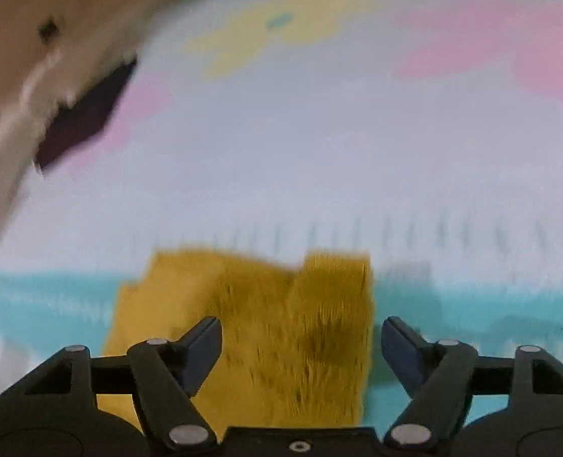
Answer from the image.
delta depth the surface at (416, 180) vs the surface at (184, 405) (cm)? about 17.6 cm
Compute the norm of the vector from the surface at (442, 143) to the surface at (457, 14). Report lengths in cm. about 20.8 cm
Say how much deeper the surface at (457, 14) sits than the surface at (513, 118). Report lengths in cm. about 10.0 cm
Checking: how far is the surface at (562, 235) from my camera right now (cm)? about 17.2 cm
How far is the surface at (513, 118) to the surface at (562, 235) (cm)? about 10.5 cm
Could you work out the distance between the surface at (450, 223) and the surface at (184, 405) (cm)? about 19.5 cm
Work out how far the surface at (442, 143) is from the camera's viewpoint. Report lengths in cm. about 24.8 cm
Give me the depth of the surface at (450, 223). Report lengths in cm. about 21.3 cm
